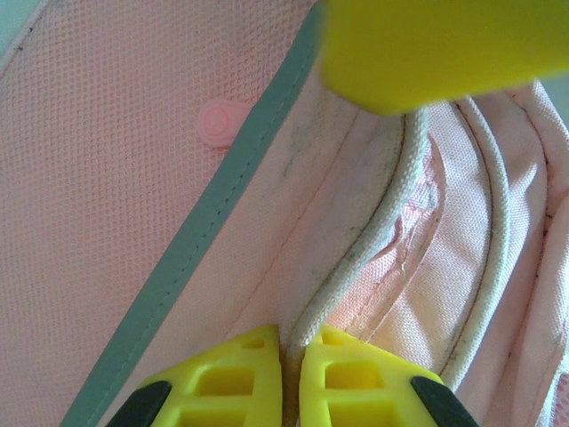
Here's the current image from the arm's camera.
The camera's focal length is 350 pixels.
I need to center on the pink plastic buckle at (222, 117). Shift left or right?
left

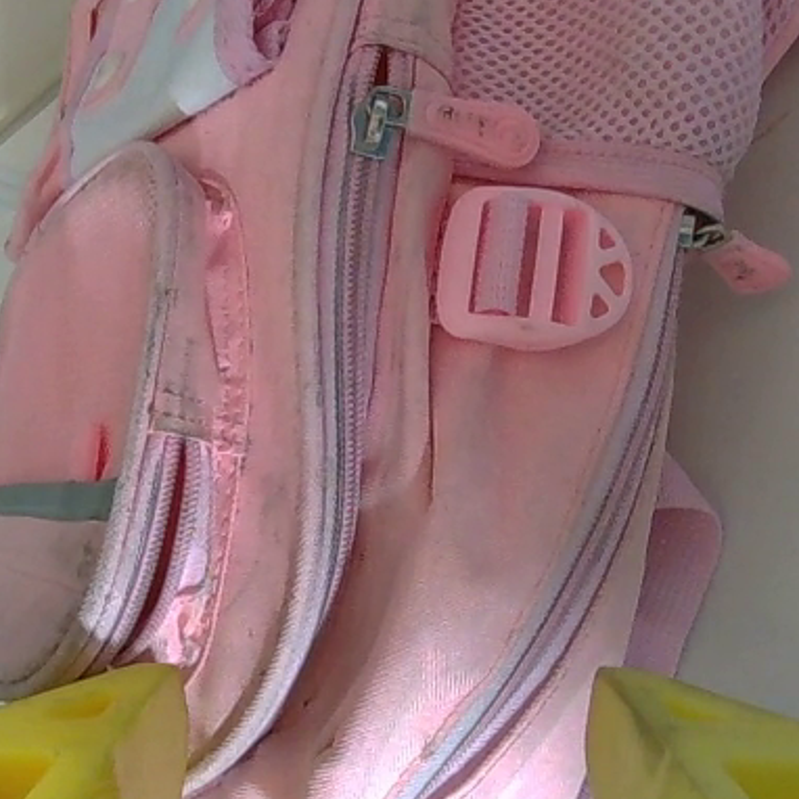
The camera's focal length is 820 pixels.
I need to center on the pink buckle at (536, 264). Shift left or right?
right

